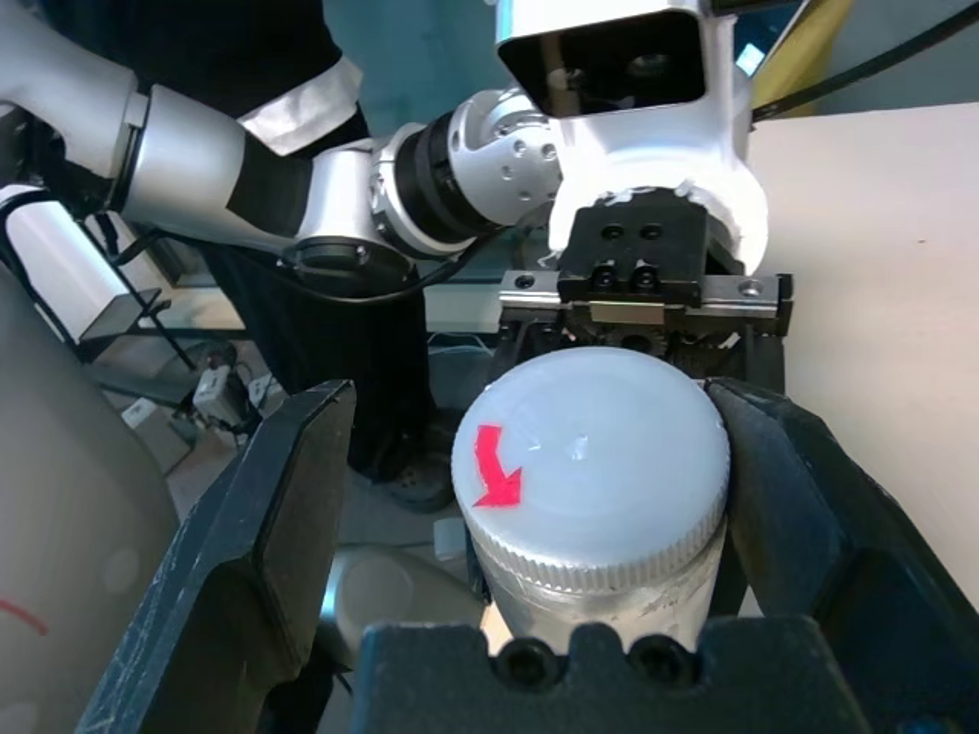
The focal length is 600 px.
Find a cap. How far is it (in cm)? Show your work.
Pixel: (592, 457)
Edge pixels: (453, 470), (727, 470)
Size in pixels = 727 - 453 = 274 px
True size: about 4.7 cm
Depth = focal length * true size / size in pixels = 600 * 4.7 / 274 = 10.3 cm
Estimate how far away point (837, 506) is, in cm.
8.1
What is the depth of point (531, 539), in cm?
9.4
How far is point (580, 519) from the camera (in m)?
0.096
